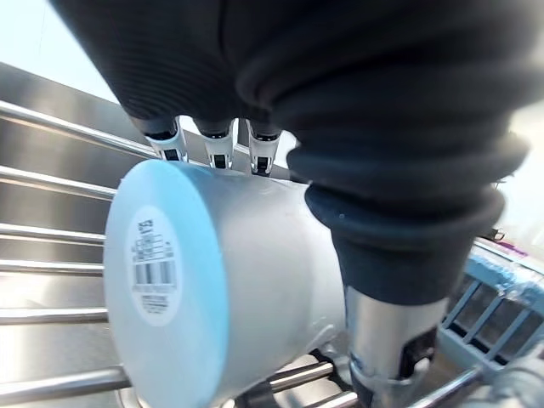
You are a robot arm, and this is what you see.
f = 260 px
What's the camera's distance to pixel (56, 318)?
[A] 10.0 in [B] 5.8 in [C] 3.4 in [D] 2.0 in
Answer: B
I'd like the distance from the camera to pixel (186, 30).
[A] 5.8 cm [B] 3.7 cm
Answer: A
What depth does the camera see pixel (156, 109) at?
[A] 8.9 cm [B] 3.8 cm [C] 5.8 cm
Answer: A
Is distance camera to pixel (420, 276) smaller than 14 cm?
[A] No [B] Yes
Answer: B
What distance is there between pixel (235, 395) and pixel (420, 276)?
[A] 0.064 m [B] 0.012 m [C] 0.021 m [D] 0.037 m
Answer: A
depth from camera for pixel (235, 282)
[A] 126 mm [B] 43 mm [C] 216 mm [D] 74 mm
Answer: D
